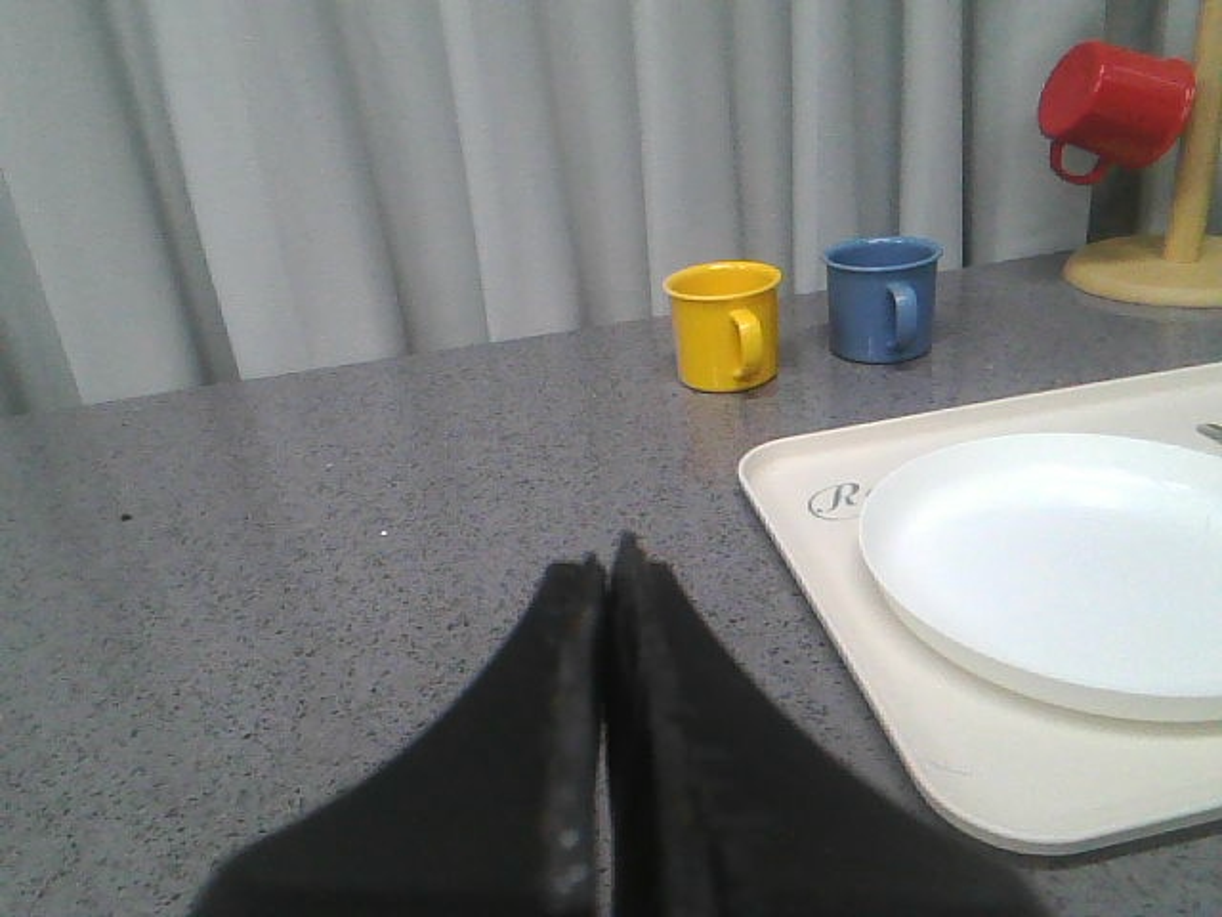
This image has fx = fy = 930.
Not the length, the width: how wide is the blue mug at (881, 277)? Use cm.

7cm

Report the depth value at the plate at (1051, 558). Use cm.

41cm

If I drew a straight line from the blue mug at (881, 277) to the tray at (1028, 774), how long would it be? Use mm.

366mm

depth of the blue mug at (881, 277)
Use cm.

61cm

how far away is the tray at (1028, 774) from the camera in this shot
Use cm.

31cm

